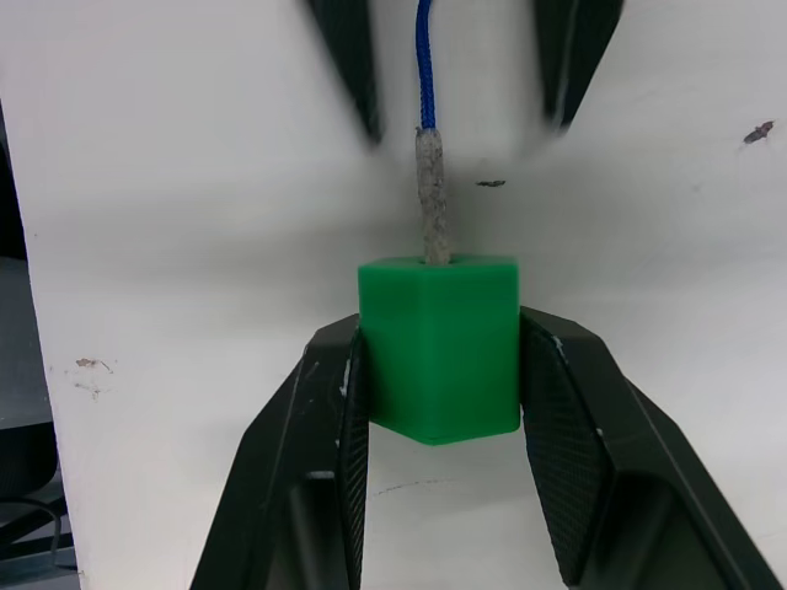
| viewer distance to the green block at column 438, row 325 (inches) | 3.1 |
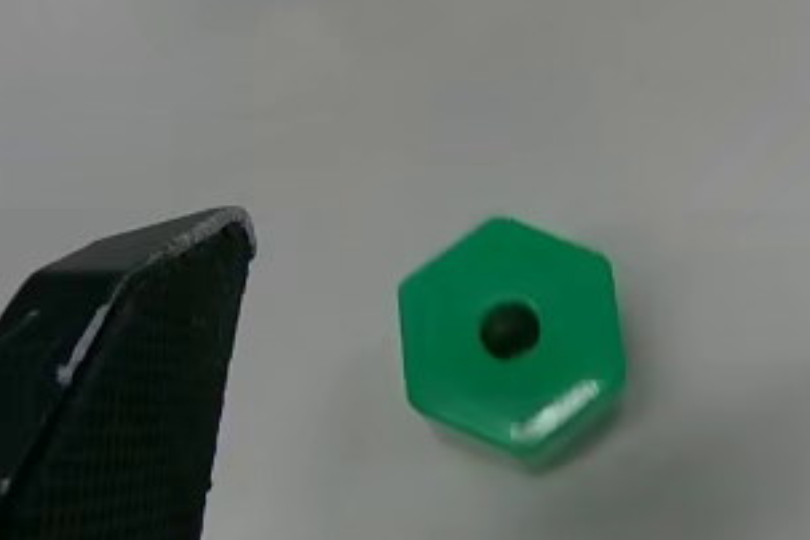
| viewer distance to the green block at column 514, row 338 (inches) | 5.8 |
